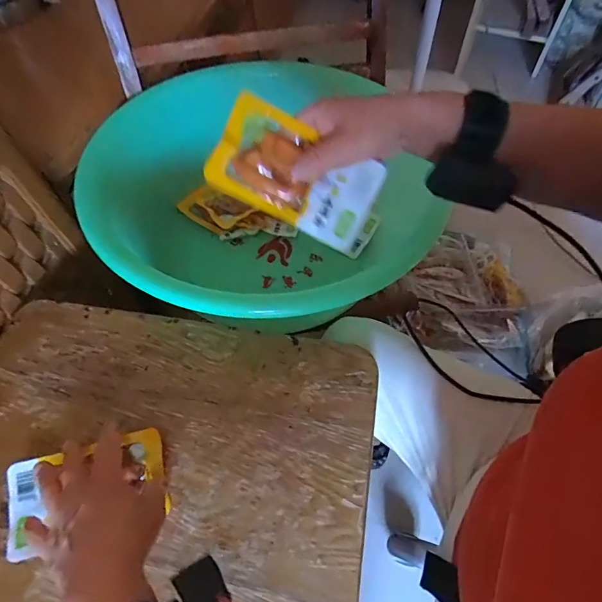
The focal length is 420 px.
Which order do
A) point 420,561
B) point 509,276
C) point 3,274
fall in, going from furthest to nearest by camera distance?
point 509,276 → point 420,561 → point 3,274

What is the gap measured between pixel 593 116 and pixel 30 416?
0.598 m

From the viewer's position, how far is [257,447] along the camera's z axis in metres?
0.408

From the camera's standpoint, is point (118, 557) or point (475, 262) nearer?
point (118, 557)

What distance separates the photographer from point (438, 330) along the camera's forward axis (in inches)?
34.64

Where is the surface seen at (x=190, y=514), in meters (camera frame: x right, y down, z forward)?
(-0.100, 0.194, 0.378)

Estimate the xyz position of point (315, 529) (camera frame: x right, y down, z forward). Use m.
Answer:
(0.013, 0.204, 0.370)

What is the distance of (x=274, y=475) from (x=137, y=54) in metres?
0.606

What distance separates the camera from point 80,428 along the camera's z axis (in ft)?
1.402

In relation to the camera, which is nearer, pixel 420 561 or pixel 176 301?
pixel 176 301

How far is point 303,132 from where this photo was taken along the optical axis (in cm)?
35.6

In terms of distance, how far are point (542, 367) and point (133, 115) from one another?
84.7 centimetres

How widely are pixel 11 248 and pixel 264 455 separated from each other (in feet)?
1.285

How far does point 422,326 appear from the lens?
2.918ft

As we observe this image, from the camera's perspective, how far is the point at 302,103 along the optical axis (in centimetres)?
67.8

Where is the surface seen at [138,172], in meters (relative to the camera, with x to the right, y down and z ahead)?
(-0.260, -0.206, 0.666)

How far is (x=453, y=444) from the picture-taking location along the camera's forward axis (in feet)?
1.470

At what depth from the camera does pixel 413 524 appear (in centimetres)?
77.7

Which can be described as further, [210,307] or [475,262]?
[475,262]

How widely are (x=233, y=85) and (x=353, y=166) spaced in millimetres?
396

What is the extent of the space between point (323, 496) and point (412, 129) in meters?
0.331

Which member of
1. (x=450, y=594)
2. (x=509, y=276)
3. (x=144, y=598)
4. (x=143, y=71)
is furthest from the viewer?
(x=509, y=276)

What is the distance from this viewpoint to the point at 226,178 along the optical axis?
35.3cm
